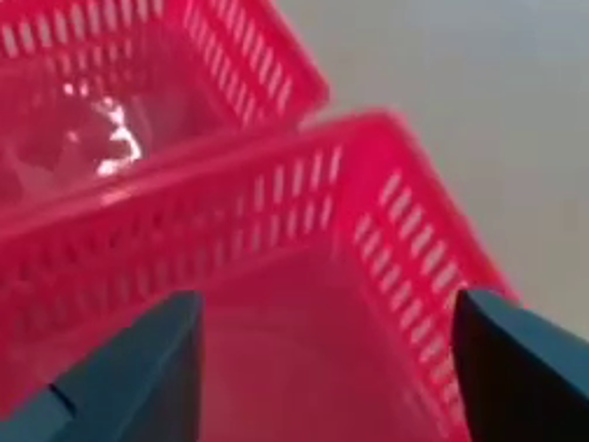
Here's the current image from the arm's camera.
Pixel x=520, y=319 sits 0.095 m from the camera.
The depth at pixel x=351, y=323 is 0.271 m.
The distance from pixel x=139, y=328 to pixel x=499, y=419 is 0.045 m.
